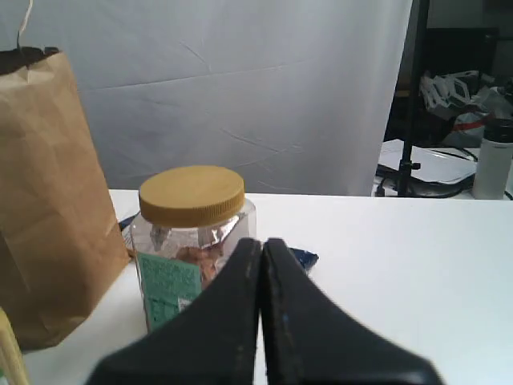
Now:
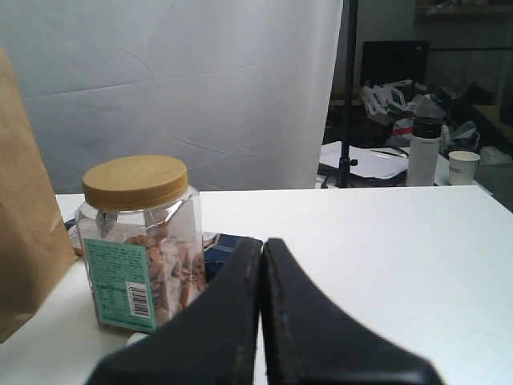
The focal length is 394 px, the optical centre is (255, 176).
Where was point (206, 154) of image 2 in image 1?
[258, 150]
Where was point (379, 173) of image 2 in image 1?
[443, 178]
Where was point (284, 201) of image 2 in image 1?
[340, 209]
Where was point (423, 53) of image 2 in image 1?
[492, 41]
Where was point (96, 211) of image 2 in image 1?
[151, 225]
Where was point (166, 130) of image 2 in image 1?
[219, 125]
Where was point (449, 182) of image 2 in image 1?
out of view
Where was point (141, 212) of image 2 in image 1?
[196, 229]
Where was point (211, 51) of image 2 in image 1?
[268, 45]
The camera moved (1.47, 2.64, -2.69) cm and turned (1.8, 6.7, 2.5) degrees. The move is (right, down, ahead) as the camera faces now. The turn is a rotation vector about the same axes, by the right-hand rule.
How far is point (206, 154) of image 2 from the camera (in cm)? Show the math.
Match in image 1: (258, 150)
Lens distortion: small
With the camera's turn undone = (258, 150) rotated by (-1.8, -6.7, -2.5) degrees = (211, 163)
Shift in y = 163 - 154 = 9 px, too small to triangulate
Estimated depth ≈ 104.1 cm
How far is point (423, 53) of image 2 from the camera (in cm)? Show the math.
Match in image 1: (492, 41)
Lens distortion: small
With the camera's turn undone = (492, 41) rotated by (-1.8, -6.7, -2.5) degrees = (426, 54)
Shift in x = 426 - 423 = 3 px, too small to triangulate
Estimated depth ≈ 336.4 cm
